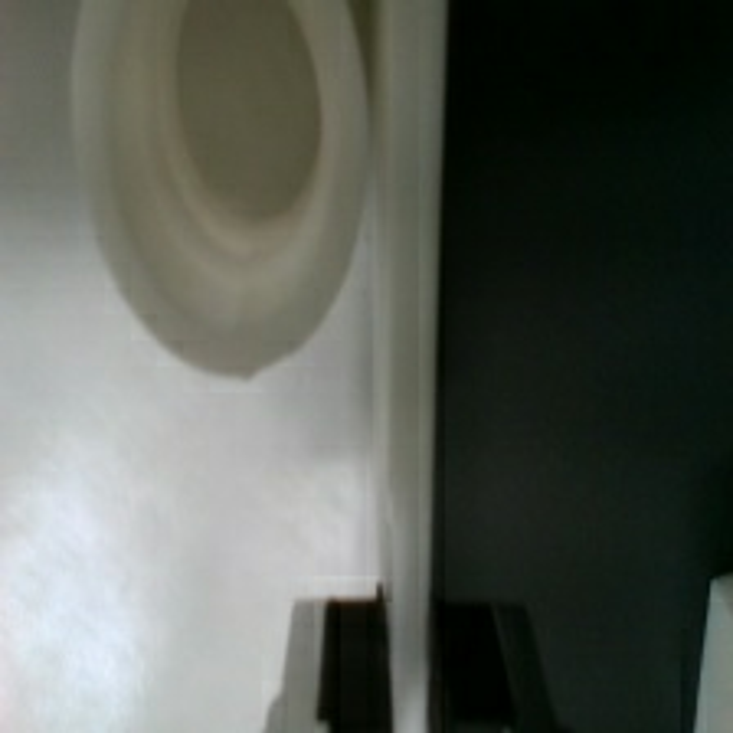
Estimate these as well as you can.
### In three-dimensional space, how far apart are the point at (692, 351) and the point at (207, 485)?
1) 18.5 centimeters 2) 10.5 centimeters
2

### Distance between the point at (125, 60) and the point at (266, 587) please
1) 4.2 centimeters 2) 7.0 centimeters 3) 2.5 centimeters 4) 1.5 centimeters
2

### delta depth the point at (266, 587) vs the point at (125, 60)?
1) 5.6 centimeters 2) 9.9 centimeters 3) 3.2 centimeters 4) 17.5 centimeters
3

